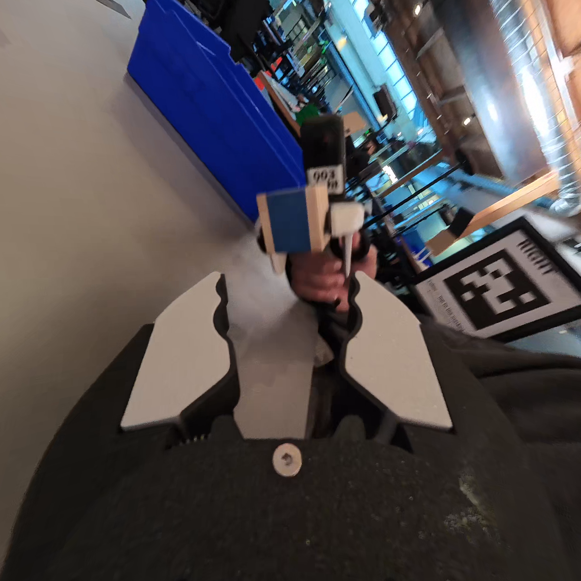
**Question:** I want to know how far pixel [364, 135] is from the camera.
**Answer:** approx. 441.8 centimetres

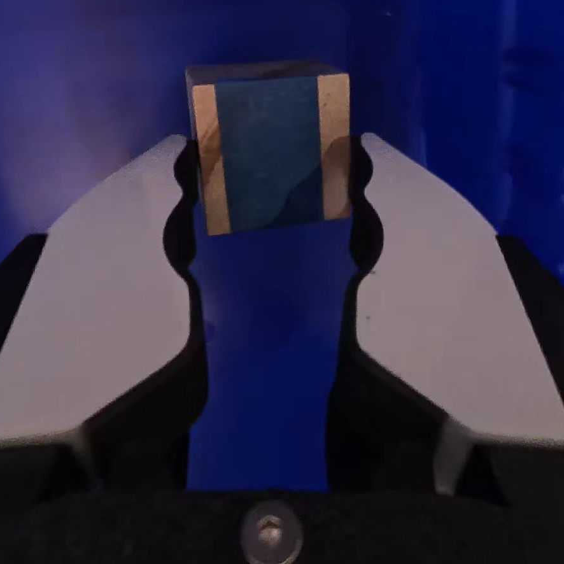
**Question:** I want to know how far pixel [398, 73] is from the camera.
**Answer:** approx. 16.4 centimetres

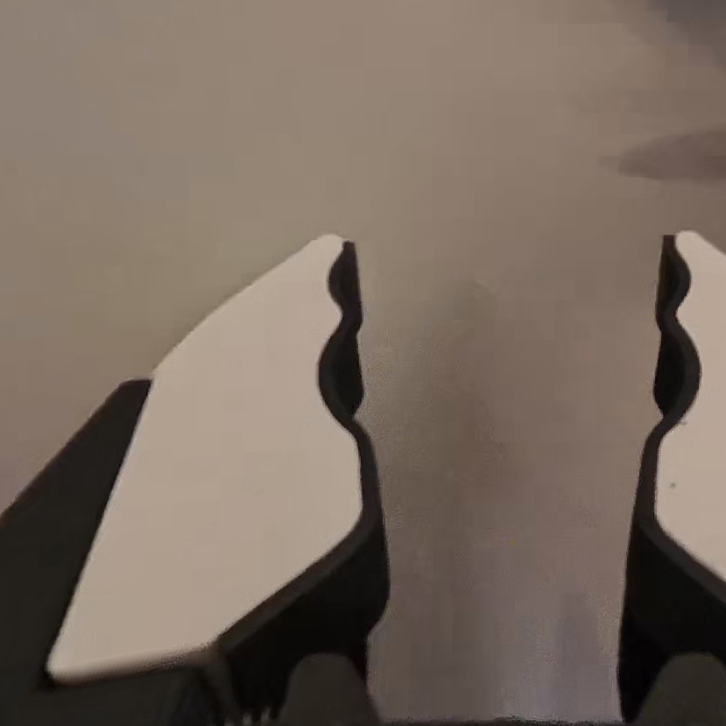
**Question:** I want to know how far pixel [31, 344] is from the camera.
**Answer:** approx. 25.4 centimetres

